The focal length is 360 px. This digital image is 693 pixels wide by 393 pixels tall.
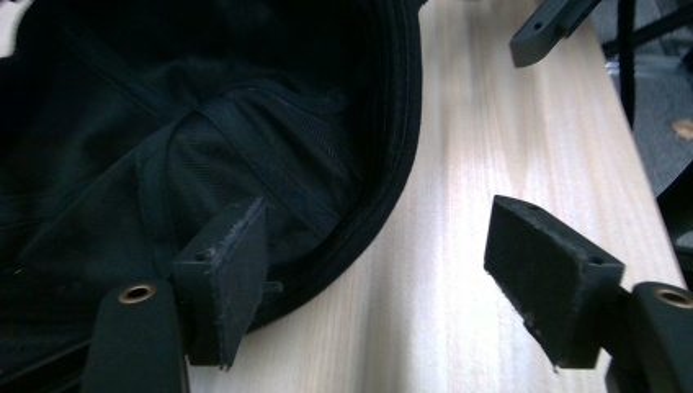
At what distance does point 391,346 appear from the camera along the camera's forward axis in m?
0.14

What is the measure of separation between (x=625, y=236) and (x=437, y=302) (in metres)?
0.10

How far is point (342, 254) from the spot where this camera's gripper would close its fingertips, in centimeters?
2.4

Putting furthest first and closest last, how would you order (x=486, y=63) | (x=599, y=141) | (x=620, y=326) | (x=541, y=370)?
(x=486, y=63) > (x=599, y=141) > (x=541, y=370) > (x=620, y=326)

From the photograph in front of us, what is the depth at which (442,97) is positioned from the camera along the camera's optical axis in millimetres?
206

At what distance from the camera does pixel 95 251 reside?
149mm

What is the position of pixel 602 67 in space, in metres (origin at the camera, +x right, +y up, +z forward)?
(0.161, 0.080, 0.219)

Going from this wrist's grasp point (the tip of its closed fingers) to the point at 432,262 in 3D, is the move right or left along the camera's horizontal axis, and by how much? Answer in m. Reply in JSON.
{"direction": "right", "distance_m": 0.028}

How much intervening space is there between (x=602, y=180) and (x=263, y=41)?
0.643ft

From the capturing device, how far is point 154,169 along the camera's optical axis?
6.15 inches

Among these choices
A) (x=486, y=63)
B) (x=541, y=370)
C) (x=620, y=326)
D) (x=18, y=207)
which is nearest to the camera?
(x=620, y=326)

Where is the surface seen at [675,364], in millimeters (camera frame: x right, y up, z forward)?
(47, -24, 50)

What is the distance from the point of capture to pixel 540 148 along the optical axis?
0.19m

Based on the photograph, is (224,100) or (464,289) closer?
(464,289)

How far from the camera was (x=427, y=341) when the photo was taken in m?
0.14

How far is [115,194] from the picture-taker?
154 millimetres

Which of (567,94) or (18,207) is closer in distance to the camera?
(18,207)

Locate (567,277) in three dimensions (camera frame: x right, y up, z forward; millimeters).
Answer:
(45, -16, 70)

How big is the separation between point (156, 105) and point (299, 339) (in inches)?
5.97

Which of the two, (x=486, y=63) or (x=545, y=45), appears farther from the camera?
(x=486, y=63)

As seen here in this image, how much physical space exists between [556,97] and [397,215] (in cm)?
12.6

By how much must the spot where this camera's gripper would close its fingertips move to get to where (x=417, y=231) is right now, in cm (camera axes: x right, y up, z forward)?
(2.3, -1.0, 5.3)

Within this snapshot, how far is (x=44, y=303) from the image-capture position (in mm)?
134

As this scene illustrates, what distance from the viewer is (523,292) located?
85 millimetres

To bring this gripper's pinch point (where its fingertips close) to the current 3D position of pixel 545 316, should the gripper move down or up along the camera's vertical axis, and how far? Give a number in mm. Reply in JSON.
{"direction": "down", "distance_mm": 20}

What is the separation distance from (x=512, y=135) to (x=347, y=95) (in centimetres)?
9.3

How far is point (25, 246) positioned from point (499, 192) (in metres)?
0.22
